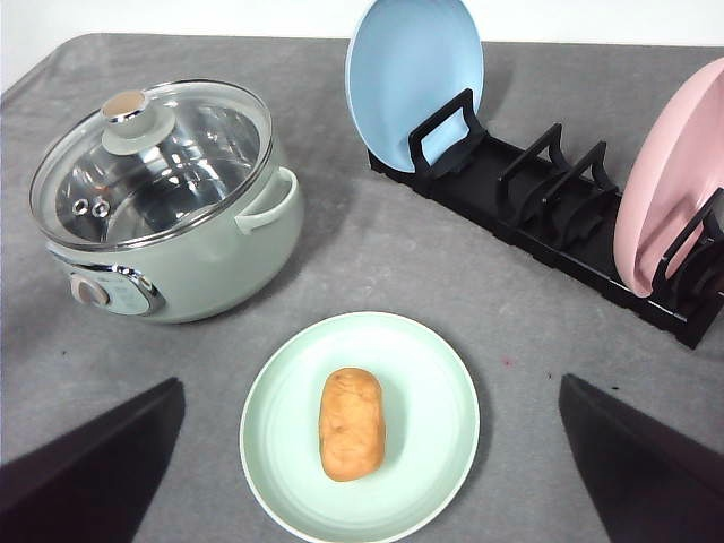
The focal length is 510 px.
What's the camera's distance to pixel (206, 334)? Pixel (206, 334) sits about 529 millimetres away.
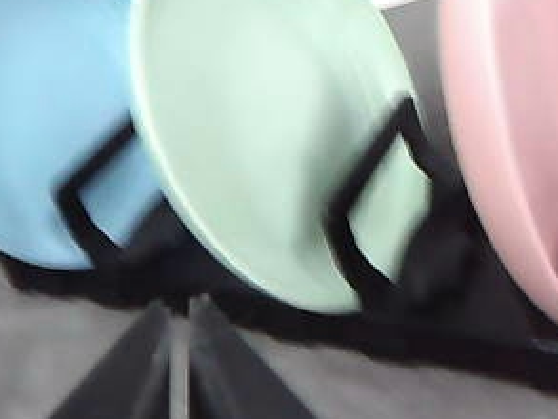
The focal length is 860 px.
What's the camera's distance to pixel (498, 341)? Pixel (498, 341) sits about 372 millimetres away.
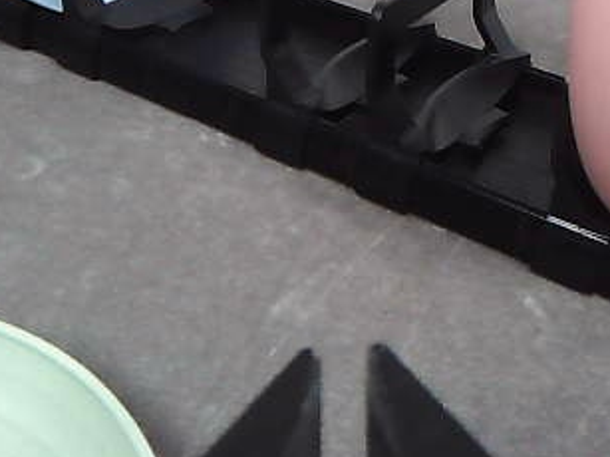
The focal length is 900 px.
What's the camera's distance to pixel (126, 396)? Pixel (126, 396) sits about 272 millimetres away.
